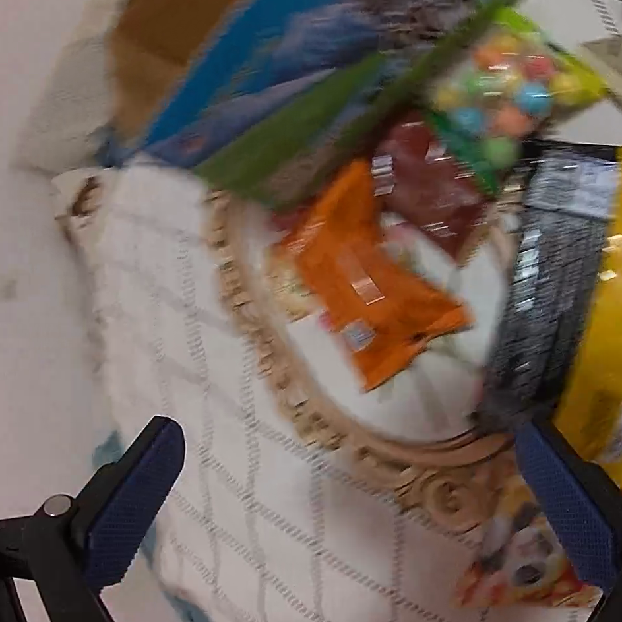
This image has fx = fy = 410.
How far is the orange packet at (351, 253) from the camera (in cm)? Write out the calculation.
Real size ≈ 9.0 cm
Edge pixels: (315, 198), (418, 354)
Apparent size = √((418 - 315)² + (354 - 198)²) = 187 px
Depth = focal length · real size / apparent size = 410 · 9.0 / 187 = 19.7 cm
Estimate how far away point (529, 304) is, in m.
0.15
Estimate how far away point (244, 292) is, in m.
0.23
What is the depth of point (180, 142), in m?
0.13
